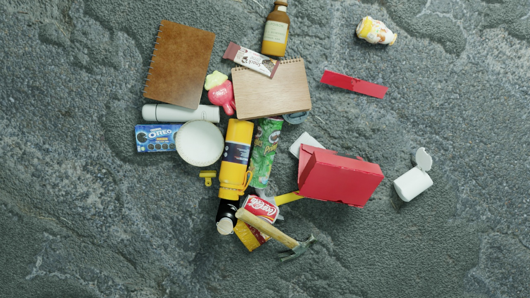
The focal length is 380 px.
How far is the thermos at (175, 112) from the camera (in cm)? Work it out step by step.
Edge pixels: (141, 112), (219, 113)
Physical span parallel to the image plane ≈ 23.1 cm
Span in pixels = sqrt((219 - 141)^2 + (113 - 112)^2) = 78 px
Depth = focal length * physical span / span in pixels = 380 * 23.1 / 78 = 112.5 cm
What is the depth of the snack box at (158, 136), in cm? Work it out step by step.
Edge pixels: (135, 126), (182, 125)
Physical span parallel to the image plane ≈ 14.4 cm
Span in pixels = sqrt((182 - 135)^2 + (126 - 125)^2) = 47 px
Depth = focal length * physical span / span in pixels = 380 * 14.4 / 47 = 116.4 cm
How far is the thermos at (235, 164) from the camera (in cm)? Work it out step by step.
Edge pixels: (244, 120), (231, 200)
Physical span parallel to the image plane ≈ 23.6 cm
Span in pixels = sqrt((244 - 231)^2 + (200 - 120)^2) = 81 px
Depth = focal length * physical span / span in pixels = 380 * 23.6 / 81 = 110.7 cm
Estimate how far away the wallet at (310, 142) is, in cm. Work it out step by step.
Edge pixels: (315, 139), (296, 158)
Physical span parallel to the image plane ≈ 8.2 cm
Span in pixels = sqrt((315 - 296)^2 + (158 - 139)^2) = 27 px
Depth = focal length * physical span / span in pixels = 380 * 8.2 / 27 = 115.4 cm
